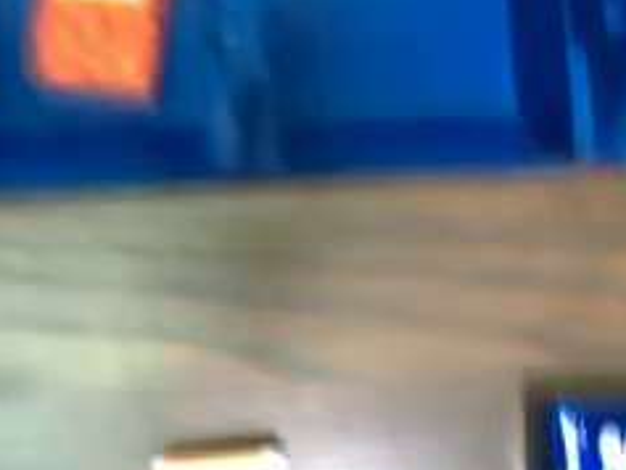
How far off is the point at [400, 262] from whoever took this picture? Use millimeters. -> Its depth is about 273 mm.
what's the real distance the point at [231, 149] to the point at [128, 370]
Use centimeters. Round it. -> My estimate is 8 cm.
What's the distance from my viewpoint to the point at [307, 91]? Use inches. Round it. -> Around 11 in.
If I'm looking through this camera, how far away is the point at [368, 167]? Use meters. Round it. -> Depth: 0.24 m.
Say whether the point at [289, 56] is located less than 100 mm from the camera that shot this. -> no
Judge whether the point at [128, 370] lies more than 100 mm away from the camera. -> yes
